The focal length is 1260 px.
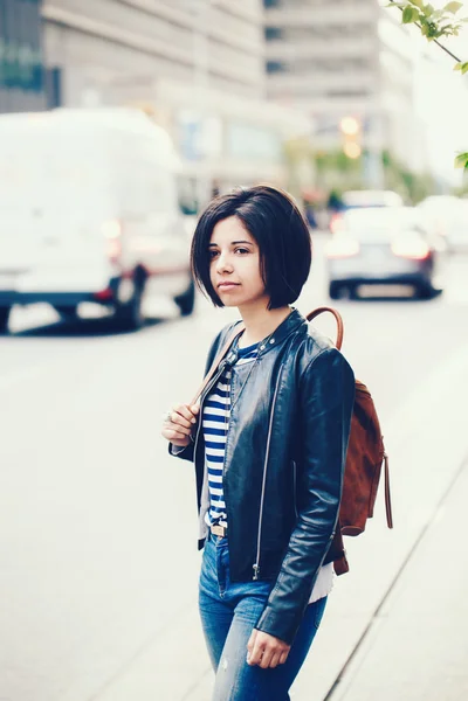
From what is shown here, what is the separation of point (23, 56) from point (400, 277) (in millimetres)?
51021

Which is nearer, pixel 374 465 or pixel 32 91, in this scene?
pixel 374 465

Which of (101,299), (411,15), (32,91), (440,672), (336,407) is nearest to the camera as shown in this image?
(336,407)

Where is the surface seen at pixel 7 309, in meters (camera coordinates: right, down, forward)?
(-2.79, -0.51, 15.57)

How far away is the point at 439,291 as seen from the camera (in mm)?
21172

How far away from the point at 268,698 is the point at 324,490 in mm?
419

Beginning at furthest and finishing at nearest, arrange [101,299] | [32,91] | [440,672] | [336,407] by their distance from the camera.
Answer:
1. [32,91]
2. [101,299]
3. [440,672]
4. [336,407]

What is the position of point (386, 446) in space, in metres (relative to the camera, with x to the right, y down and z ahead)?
(0.93, 0.59, 7.67)

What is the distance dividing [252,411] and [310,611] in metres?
0.44

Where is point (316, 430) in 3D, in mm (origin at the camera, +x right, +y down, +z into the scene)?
(157, 152, 2396)

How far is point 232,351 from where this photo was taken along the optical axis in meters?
2.59

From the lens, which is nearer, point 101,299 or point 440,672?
point 440,672

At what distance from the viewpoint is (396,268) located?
19.2 m

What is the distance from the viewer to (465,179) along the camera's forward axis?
360cm

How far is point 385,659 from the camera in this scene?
3.98 m

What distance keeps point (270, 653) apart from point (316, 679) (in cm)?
156

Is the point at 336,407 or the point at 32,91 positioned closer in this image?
the point at 336,407

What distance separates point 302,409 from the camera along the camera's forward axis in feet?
7.92

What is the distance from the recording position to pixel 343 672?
154 inches

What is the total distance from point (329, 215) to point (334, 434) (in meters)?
76.3

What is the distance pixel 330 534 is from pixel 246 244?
0.60m

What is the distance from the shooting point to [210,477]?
2572 mm

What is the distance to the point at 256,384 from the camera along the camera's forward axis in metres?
2.45
